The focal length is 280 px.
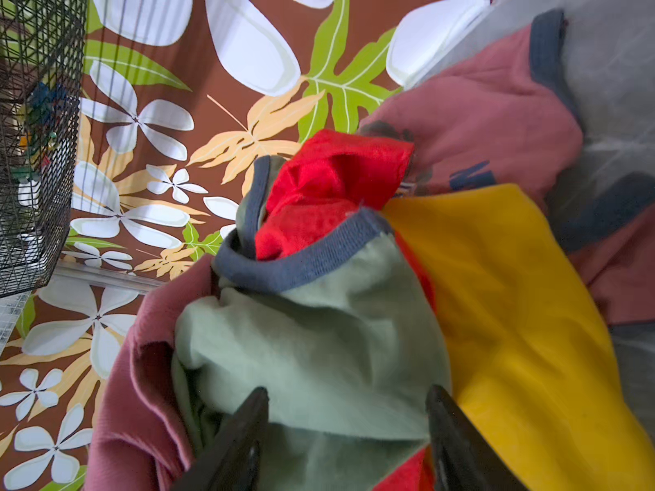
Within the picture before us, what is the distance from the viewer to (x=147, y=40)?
0.31m

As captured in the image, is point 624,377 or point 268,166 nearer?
point 624,377

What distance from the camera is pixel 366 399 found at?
0.11 meters

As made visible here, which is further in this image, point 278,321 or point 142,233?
point 142,233

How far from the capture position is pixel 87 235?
2.143 ft

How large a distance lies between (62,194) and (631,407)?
602mm

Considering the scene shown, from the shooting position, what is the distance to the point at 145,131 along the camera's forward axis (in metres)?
0.41

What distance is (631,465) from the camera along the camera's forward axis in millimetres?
94

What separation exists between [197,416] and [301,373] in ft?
0.28

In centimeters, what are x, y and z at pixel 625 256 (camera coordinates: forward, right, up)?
(11.4, 13.2, -0.4)

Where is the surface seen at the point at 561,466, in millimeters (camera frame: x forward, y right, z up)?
(104, 93, -83)

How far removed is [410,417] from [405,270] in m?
0.06

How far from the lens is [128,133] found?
1.372 ft

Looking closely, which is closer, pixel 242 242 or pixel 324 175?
pixel 324 175

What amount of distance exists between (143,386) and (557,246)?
0.21 m

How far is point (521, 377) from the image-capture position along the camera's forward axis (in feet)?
0.39

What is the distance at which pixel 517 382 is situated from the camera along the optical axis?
11.8 centimetres

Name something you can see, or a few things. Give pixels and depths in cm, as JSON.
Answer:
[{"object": "sage-green cloth", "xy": [314, 336], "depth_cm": 12.5}]
